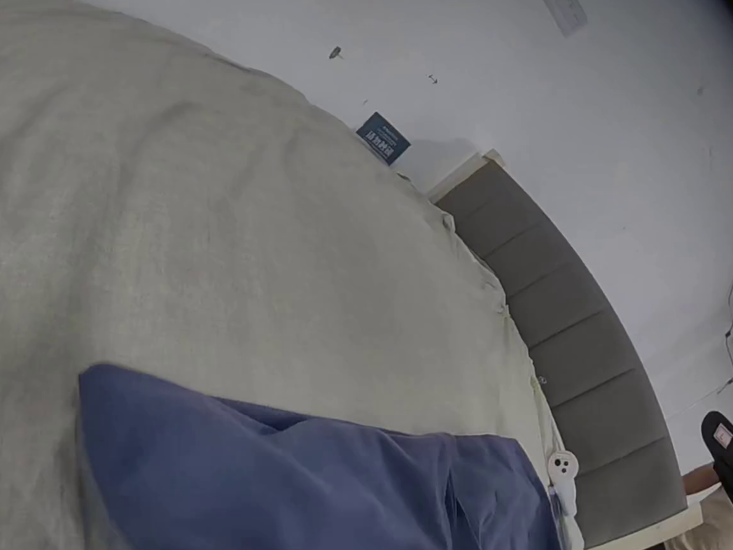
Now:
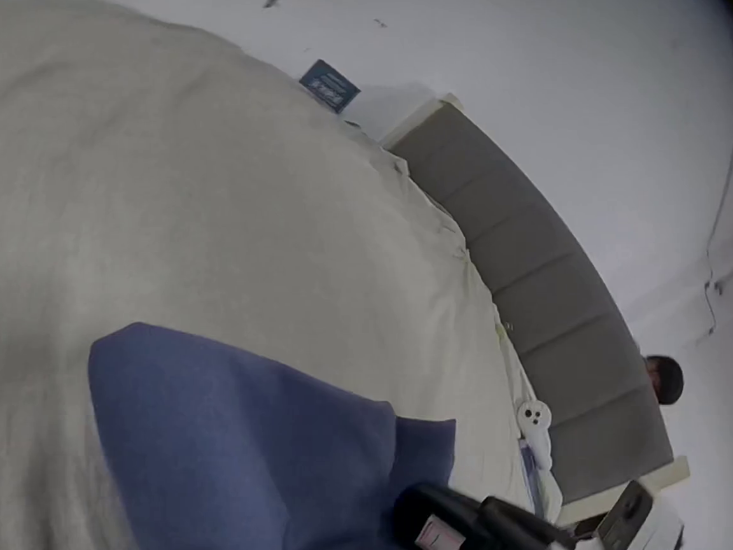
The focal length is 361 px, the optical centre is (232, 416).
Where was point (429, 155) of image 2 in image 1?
[473, 211]
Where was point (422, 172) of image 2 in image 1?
[466, 228]
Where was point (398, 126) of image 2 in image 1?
[444, 180]
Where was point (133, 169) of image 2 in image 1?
[274, 222]
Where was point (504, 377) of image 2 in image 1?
[537, 427]
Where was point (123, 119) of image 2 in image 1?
[254, 171]
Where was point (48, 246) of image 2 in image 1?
[231, 285]
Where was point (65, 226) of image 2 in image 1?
[240, 269]
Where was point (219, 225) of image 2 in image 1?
[340, 283]
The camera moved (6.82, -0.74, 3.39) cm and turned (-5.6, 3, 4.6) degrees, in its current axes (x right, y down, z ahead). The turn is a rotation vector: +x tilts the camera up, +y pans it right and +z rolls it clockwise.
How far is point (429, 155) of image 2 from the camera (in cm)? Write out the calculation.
Match in image 1: (473, 211)
Lens distortion: too large to triangulate
Depth ≈ 76.1 cm
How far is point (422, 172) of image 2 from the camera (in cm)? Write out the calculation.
Match in image 1: (466, 228)
Lens distortion: too large to triangulate
Depth ≈ 78.5 cm
